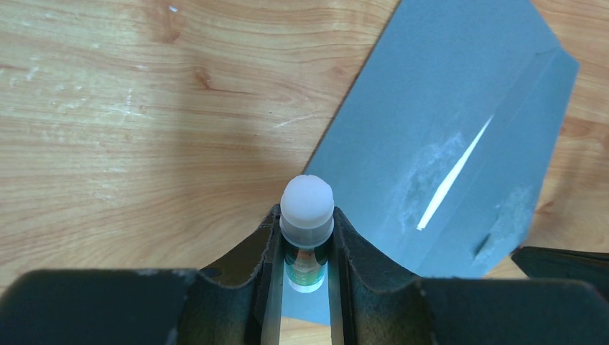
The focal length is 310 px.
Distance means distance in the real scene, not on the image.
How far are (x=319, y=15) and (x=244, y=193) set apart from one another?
87 mm

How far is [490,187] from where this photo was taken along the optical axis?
0.671ft

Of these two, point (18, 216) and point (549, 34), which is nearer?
point (18, 216)

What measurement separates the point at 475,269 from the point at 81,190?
0.780 ft

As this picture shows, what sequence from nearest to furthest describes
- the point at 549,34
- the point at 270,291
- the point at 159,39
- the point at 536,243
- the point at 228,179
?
the point at 270,291
the point at 159,39
the point at 228,179
the point at 549,34
the point at 536,243

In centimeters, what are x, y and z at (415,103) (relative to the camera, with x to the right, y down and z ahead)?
(5.6, -3.8, 16.4)

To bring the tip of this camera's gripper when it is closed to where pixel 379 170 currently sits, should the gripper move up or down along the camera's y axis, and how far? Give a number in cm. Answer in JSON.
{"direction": "up", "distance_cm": 2.0}

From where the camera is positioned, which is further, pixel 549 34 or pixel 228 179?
pixel 549 34

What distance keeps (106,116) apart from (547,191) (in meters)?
0.286

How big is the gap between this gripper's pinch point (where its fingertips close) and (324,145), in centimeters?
3.4

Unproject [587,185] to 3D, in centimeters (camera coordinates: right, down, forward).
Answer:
(22.6, 0.8, 25.0)

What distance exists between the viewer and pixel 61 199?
4.80 inches

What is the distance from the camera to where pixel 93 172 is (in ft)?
0.403

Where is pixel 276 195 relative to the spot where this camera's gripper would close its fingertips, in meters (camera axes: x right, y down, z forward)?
(-0.015, -0.008, 0.005)

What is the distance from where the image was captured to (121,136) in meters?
0.122

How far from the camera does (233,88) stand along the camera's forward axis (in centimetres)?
13.1

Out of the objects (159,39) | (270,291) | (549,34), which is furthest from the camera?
(549,34)

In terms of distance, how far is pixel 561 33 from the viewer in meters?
0.185

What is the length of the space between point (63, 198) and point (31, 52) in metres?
0.054

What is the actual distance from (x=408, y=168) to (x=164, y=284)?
16.1cm

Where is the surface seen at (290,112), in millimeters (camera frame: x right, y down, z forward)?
(-9, -29, 143)

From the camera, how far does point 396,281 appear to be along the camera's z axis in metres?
0.069

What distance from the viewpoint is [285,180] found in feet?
0.504

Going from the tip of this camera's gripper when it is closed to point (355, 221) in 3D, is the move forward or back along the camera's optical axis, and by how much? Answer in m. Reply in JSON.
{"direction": "forward", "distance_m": 0.026}

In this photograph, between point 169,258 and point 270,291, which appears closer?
point 270,291

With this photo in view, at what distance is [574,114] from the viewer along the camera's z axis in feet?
0.703
